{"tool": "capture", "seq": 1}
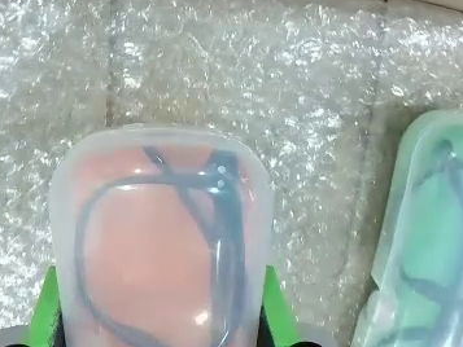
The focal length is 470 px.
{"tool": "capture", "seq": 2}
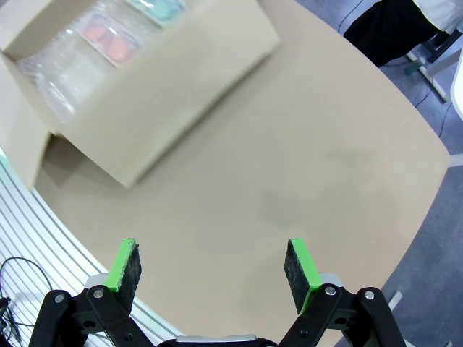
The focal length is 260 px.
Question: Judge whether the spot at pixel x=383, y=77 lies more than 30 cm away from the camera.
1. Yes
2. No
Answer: 1

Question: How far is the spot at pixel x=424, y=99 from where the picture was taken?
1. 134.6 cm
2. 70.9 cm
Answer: 1

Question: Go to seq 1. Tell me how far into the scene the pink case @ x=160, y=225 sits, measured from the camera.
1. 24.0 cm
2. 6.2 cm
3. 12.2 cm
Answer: 3

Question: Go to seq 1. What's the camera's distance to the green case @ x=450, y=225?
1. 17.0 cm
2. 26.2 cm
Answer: 1

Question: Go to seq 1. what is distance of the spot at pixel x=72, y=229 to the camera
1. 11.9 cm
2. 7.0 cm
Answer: 1

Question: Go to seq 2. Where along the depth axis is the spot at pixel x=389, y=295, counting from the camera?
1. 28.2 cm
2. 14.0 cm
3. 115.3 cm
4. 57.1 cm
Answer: 3

